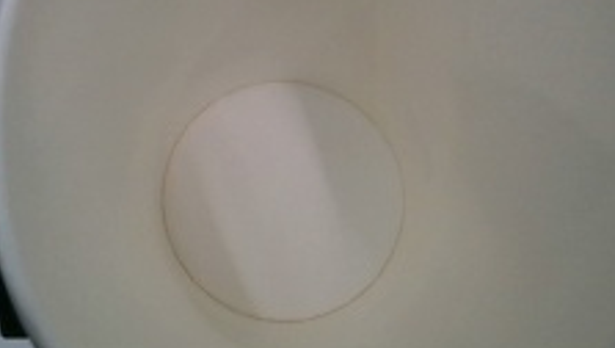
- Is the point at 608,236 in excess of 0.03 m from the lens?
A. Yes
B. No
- A
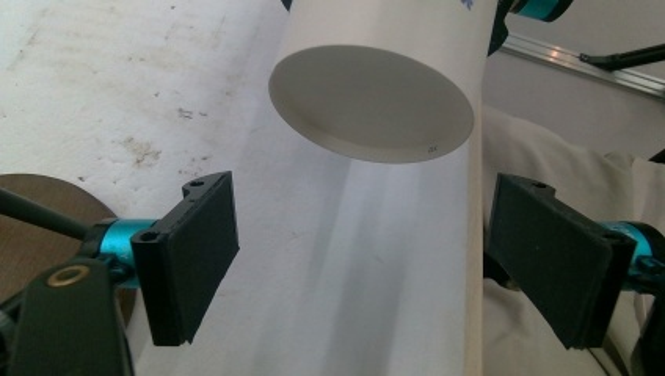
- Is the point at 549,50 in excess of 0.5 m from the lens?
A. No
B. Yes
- B
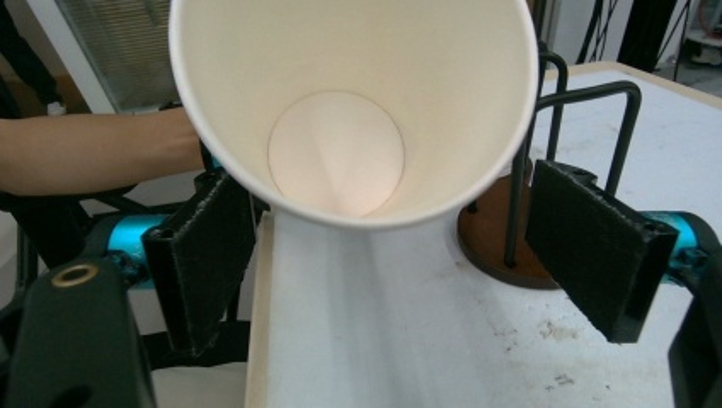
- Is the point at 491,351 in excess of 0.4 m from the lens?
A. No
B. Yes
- A
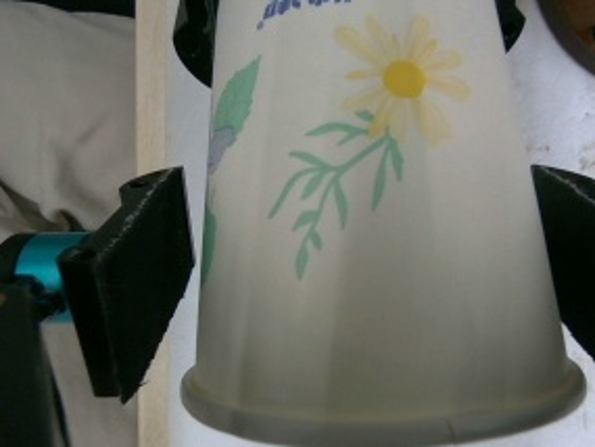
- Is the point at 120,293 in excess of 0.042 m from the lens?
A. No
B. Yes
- B
